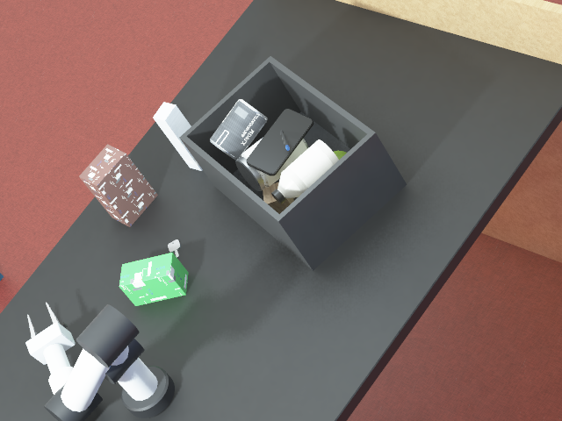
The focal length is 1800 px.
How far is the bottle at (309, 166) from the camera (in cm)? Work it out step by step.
Physical size ≈ 14.9 cm
Edge pixels: (274, 198), (330, 148)
Size in pixels = sqrt((330 - 274)^2 + (198 - 148)^2) = 75 px
Depth = focal length * physical size / size in pixels = 1800 * 14.9 / 75 = 357.6 cm
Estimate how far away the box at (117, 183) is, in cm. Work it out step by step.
Physical size ≈ 16.4 cm
Edge pixels: (95, 157), (141, 213)
Size in pixels = sqrt((141 - 95)^2 + (213 - 157)^2) = 72 px
Depth = focal length * physical size / size in pixels = 1800 * 16.4 / 72 = 410.0 cm
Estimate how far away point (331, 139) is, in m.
3.796
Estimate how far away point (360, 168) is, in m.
3.537
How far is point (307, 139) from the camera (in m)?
3.828
